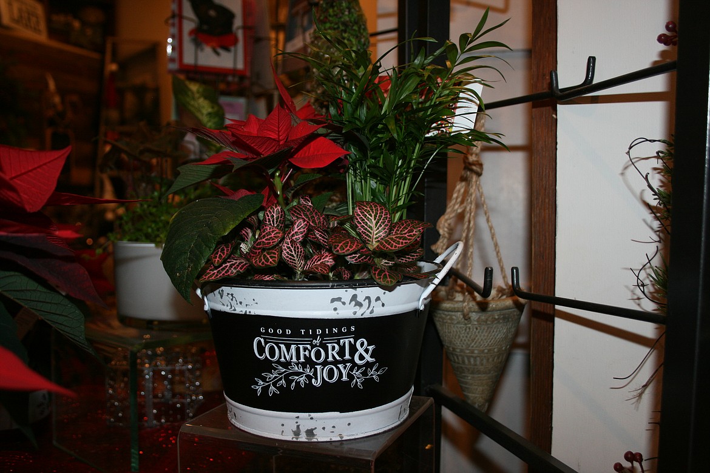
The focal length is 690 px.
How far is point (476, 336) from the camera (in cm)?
81.6
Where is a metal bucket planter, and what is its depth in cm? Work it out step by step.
Pixel: (320, 352)
Opposite edges: (220, 367), (420, 337)
Apparent size = sqrt((420 - 220)^2 + (367 - 337)^2) = 202 px
True size ≈ 19.5 cm
Depth = focal length * true size / apparent size = 690 * 19.5 / 202 = 66.6 cm
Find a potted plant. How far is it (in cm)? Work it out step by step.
Pixel: (324, 248)
Opposite edges: (267, 435), (380, 58)
Apparent size = sqrt((380 - 267)^2 + (435 - 58)^2) = 394 px
True size ≈ 38.8 cm
Depth = focal length * true size / apparent size = 690 * 38.8 / 394 = 67.9 cm
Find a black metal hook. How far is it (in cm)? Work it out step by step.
Pixel: (584, 84)
Opposite edges: (485, 105), (675, 65)
Apparent size = sqrt((675 - 485)^2 + (105 - 65)^2) = 194 px
True size ≈ 18.6 cm
Depth = focal length * true size / apparent size = 690 * 18.6 / 194 = 66.2 cm
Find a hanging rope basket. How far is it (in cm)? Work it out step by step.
Pixel: (463, 307)
Opposite edges: (479, 113), (480, 409)
Apparent size = sqrt((480 - 479)^2 + (409 - 113)^2) = 296 px
True size ≈ 35.5 cm
Depth = focal length * true size / apparent size = 690 * 35.5 / 296 = 82.8 cm
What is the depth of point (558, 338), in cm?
79.4
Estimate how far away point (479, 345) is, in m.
0.819
